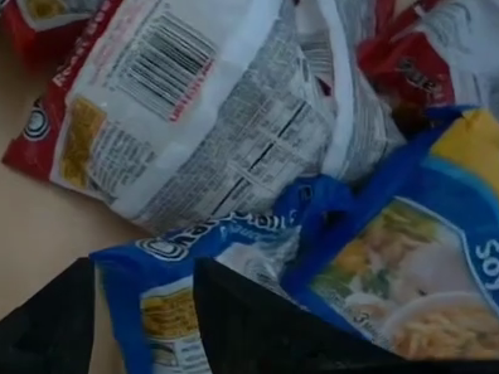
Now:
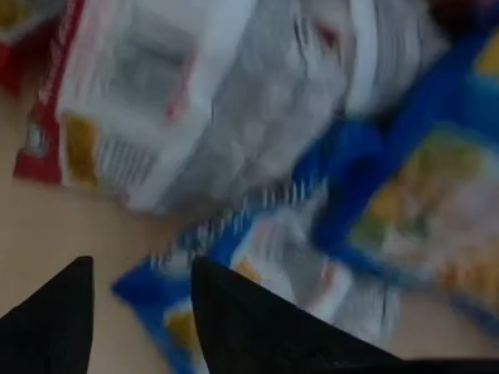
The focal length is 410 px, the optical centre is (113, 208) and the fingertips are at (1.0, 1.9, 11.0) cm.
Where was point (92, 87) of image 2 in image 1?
[110, 77]
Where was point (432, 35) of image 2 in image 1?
[394, 129]
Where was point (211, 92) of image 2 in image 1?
[219, 101]
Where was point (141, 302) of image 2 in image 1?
[118, 278]
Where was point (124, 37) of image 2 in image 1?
[150, 36]
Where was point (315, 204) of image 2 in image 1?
[287, 250]
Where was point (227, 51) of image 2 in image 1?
[241, 65]
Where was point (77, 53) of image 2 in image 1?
[103, 43]
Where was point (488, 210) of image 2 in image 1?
[441, 280]
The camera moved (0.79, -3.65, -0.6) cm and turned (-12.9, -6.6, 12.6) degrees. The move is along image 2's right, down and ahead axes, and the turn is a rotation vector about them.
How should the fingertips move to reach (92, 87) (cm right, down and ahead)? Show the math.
Same point in image 1: (110, 77)
Lens distortion: small
Corrected for the turn = (110, 77) rotated by (12.9, 6.6, -12.6) degrees = (117, -35)
Disparity in y = -35 - 87 = -122 px
Pixels from centre = -35 - 208 = -243 px
Depth = (focal length × move down - pixels from centre × move ahead) / disparity = (410 × (-3.65) - (-243) × (-0.6)) / (-122) = (-1496.5 - 145.8) / (-122) = -1642.3 / (-122) = 13.5 cm
Right of the camera = (x - centre x) × depth / focal length = (92 - 113) × 13.5 / 410 = -0.7 cm
Down from the camera = (y - centre y) × depth / focal length = (87 - 208) × 13.5 / 410 = -4.0 cm
Offset = (right, down, depth) - fingertips = (-0.7, -4.0, 13.5) - (1.0, 1.9, 11.0) = (-1.7, -5.9, 2.5) cm
Between the fingers? no
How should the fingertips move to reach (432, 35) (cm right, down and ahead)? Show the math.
Same point in image 1: (394, 129)
Lens distortion: small
Corrected for the turn = (394, 129) rotated by (12.9, 6.6, -12.6) degrees = (462, -65)
Disparity in y = -65 - 35 = -100 px
Pixels from centre = -65 - 208 = -273 px
Depth = (focal length × move down - pixels from centre × move ahead) / disparity = (410 × (-3.65) - (-273) × (-0.6)) / (-100) = (-1496.5 - 163.8) / (-100) = -1660.3 / (-100) = 16.6 cm
Right of the camera ≈ 13.2 cm
Down from the camera ≈ -7.1 cm
Offset = (right, down, depth) - fingertips = (13.2, -7.1, 16.6) - (1.0, 1.9, 11.0) = (12.2, -9.0, 5.6) cm
Between the fingers? no
